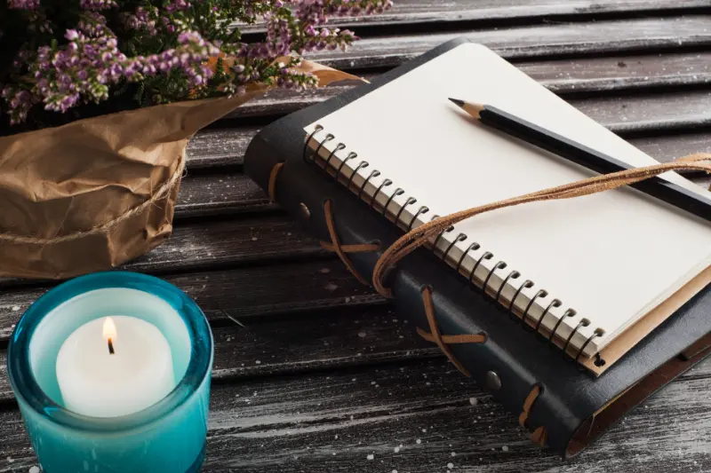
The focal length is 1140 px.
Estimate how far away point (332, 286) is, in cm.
55.4
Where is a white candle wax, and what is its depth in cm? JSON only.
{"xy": [114, 367], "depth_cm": 43.5}
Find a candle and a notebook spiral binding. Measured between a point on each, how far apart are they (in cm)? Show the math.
Candle: at (114, 379), depth ≈ 43.3 cm
Notebook spiral binding: at (451, 244), depth ≈ 49.7 cm
Gap in the image plane ≈ 14.3 cm
Depth gap = 49.7 − 43.3 = 6.4 cm
Total distance = √(gap in the image plane² + depth gap²) = √(14.3² + 6.4²) = 15.7 cm
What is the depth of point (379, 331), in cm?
53.9
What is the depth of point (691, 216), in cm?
51.1
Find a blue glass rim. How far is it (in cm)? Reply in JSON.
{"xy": [94, 283], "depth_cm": 45.5}
